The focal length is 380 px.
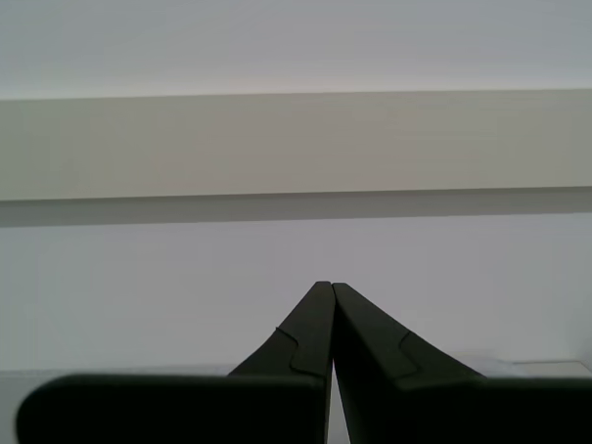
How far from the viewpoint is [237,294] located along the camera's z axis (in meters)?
0.509

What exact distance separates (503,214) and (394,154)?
0.187 metres

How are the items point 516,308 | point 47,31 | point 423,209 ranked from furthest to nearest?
point 516,308 > point 423,209 > point 47,31

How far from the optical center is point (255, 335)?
0.536 metres

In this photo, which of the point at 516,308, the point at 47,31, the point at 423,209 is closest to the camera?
the point at 47,31

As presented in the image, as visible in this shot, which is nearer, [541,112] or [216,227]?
[541,112]

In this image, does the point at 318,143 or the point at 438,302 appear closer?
the point at 318,143

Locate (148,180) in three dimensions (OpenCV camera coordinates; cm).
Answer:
(-15.6, -4.4, 40.4)

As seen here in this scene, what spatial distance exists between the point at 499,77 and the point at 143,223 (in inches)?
17.29

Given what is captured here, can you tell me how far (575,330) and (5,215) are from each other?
781 mm

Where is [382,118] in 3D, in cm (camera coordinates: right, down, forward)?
(8.6, -10.4, 38.4)

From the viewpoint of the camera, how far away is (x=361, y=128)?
15.25 inches

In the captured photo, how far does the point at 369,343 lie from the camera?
0.068 metres

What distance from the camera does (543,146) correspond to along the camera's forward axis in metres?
0.403

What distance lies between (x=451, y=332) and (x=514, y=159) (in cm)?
26.2

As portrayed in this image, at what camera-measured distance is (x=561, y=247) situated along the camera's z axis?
0.496m

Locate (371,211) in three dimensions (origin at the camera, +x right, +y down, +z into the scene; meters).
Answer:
(0.093, -0.012, 0.473)

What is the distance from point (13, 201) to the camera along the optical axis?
44.8cm

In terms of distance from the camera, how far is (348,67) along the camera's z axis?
1.311 feet

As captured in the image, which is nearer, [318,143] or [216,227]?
[318,143]

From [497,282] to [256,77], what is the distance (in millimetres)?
408

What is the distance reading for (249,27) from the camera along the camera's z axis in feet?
1.266

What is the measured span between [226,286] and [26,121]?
28.3cm
